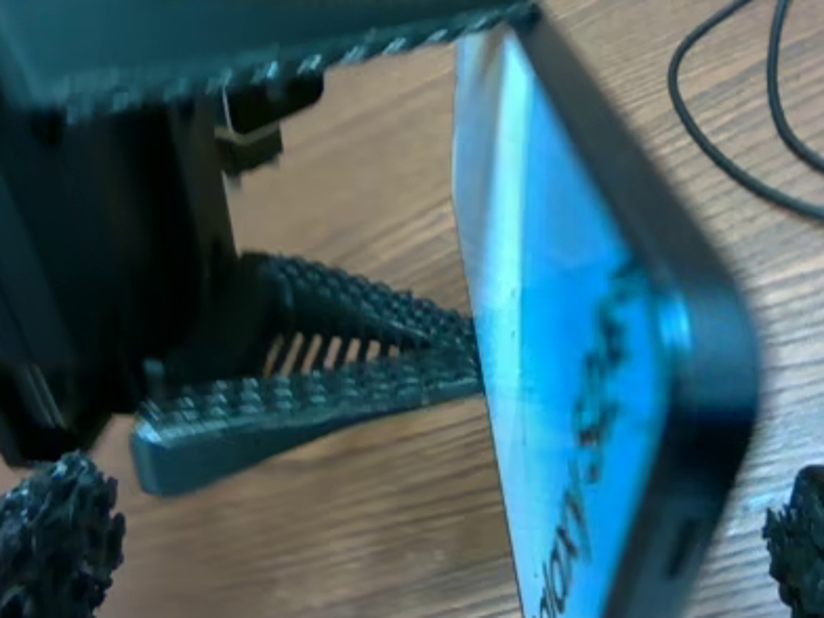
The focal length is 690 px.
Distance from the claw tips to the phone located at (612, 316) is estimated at 0.047 metres.
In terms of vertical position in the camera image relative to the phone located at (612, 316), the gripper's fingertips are further down.
